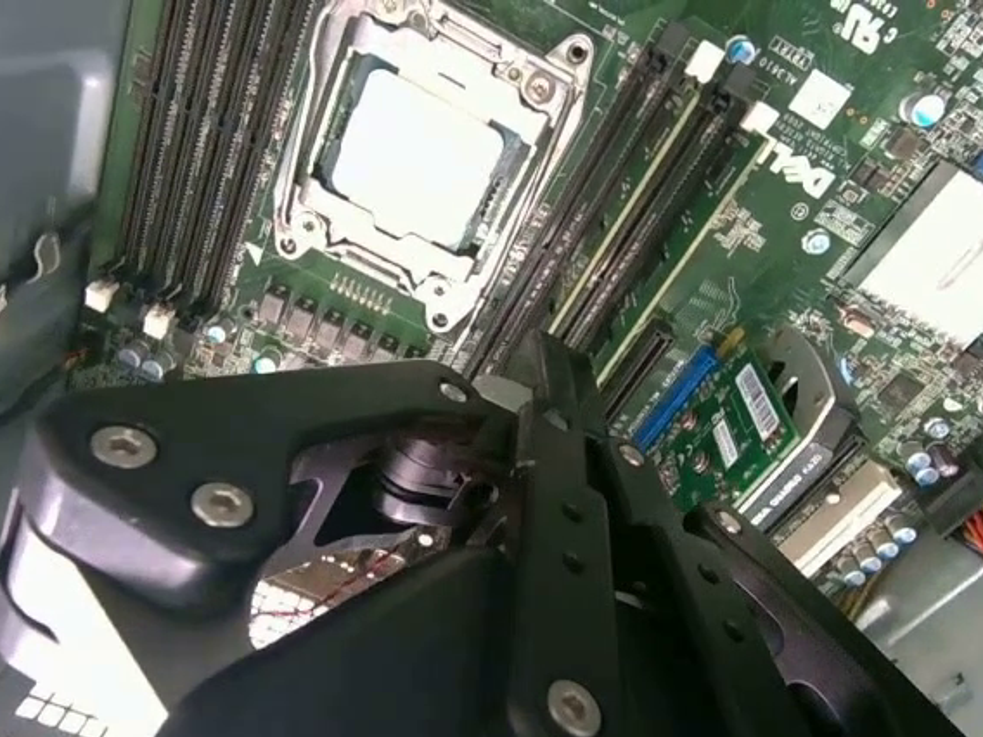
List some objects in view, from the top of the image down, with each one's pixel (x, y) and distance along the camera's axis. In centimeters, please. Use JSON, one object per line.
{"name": "black RAM slot", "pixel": [293, 30], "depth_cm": 19.2}
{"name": "black RAM slot", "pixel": [165, 87], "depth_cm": 20.2}
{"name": "black RAM slot", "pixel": [632, 120], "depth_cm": 19.8}
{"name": "black RAM slot", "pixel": [712, 144], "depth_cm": 19.7}
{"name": "cylindrical capacitor", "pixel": [222, 329], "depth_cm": 24.0}
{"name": "black RAM slot", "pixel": [656, 338], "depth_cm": 22.6}
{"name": "cylindrical capacitor", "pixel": [132, 355], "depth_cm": 24.8}
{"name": "cylindrical capacitor", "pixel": [267, 360], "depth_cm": 24.6}
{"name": "cylindrical capacitor", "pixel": [156, 367], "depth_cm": 25.0}
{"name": "blue expansion slot", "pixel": [698, 369], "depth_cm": 23.2}
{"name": "cylindrical capacitor", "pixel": [914, 457], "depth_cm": 24.5}
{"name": "cylindrical capacitor", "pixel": [944, 459], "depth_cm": 24.3}
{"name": "cylindrical capacitor", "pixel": [900, 528], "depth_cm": 26.3}
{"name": "cylindrical capacitor", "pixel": [880, 538], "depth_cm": 26.8}
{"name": "cylindrical capacitor", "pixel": [869, 561], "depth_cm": 27.1}
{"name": "cylindrical capacitor", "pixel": [848, 570], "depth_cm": 27.8}

